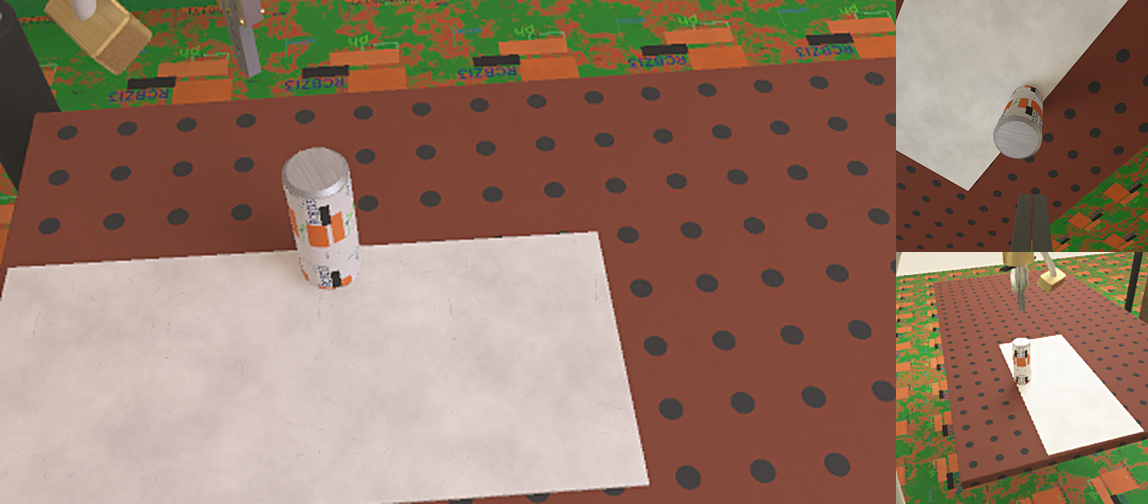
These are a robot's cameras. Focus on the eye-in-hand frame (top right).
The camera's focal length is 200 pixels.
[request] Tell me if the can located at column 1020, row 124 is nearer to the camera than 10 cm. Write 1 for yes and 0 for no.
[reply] 0
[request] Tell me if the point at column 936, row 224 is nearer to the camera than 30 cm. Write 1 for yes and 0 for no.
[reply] 0
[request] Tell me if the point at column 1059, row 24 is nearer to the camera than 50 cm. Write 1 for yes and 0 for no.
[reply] 1
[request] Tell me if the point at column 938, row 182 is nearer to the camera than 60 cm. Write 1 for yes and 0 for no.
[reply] 1
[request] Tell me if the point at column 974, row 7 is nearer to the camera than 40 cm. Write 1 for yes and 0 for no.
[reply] 1
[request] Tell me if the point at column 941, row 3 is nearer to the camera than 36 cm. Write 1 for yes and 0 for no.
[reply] 1
